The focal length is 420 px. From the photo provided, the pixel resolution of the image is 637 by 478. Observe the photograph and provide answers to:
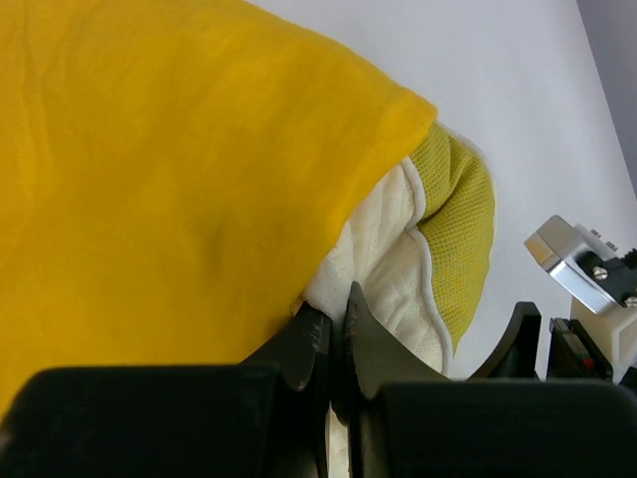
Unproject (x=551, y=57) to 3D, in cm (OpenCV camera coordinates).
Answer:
(29.6, -23.1, 52.6)

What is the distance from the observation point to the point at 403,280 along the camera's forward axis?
137mm

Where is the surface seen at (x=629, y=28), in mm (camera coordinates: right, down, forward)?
(402, -272, 530)

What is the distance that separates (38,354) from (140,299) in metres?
0.064

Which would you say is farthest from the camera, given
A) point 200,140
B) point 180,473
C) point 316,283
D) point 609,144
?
point 609,144

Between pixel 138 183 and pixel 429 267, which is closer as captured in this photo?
pixel 429 267

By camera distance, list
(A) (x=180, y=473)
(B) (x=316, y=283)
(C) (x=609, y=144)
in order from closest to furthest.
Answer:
(A) (x=180, y=473) < (B) (x=316, y=283) < (C) (x=609, y=144)

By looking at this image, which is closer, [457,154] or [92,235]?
[457,154]

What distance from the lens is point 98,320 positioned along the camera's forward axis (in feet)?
0.711

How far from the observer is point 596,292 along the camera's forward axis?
189 millimetres

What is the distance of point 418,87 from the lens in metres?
0.441

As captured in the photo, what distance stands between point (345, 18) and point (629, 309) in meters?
0.356

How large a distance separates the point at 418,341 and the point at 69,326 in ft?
0.592

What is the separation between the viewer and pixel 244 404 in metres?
0.033

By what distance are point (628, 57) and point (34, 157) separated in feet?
2.208

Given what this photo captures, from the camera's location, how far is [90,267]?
219mm

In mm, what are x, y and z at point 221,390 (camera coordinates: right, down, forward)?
(-8, 12, 33)

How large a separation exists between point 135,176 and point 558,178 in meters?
0.495

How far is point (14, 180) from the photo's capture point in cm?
22.2

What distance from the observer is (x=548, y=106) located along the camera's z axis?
0.518m

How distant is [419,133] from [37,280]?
205mm

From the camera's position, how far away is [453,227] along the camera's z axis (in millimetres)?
146

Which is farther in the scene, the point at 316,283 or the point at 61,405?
the point at 316,283
